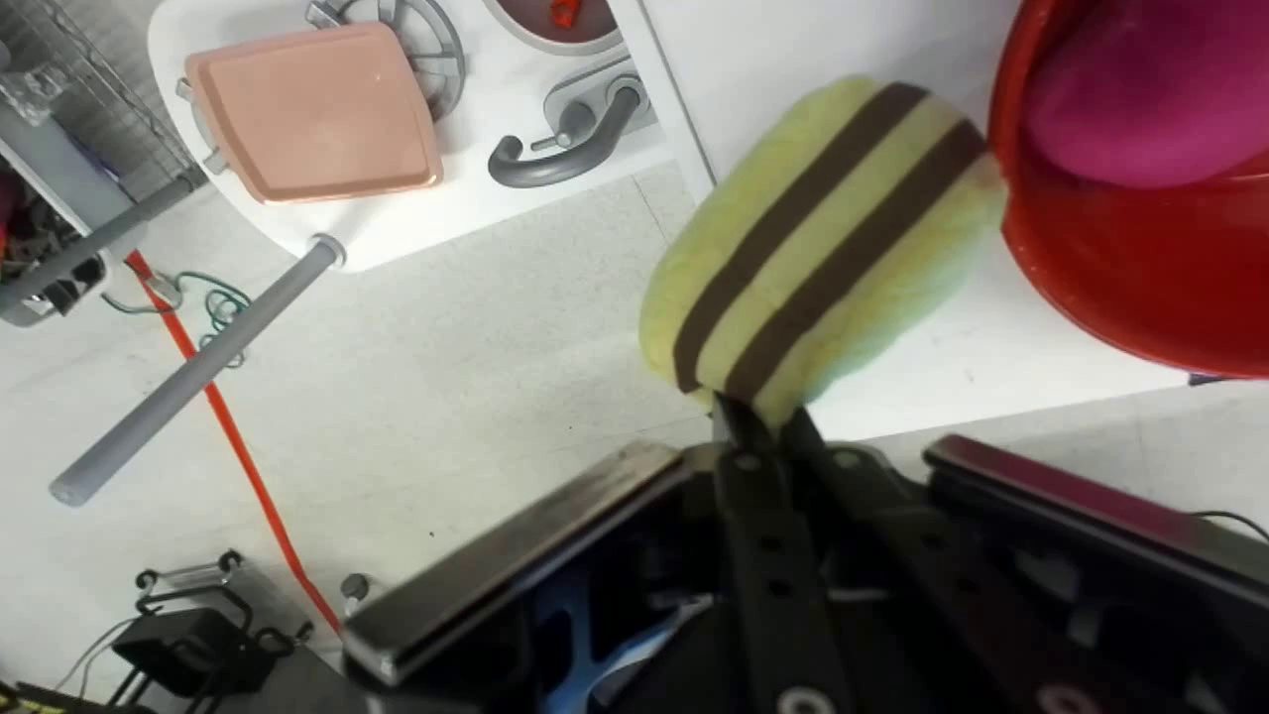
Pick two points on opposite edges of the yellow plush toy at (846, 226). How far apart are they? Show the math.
Actual span ≈ 7.6 cm
Edge pixels: (689, 393), (956, 110)
Span in the image = sqrt((956 - 689)^2 + (393 - 110)^2) = 389 px
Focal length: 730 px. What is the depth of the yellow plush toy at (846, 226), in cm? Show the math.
Depth = focal length * actual span / span in the image = 730 * 7.6 / 389 = 14.3 cm
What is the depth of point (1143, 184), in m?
0.19
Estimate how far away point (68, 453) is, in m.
1.94
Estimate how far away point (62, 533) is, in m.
2.22
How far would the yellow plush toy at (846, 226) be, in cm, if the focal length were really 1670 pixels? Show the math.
Depth = focal length * actual span / span in the image = 1670 * 7.6 / 389 = 32.6 cm
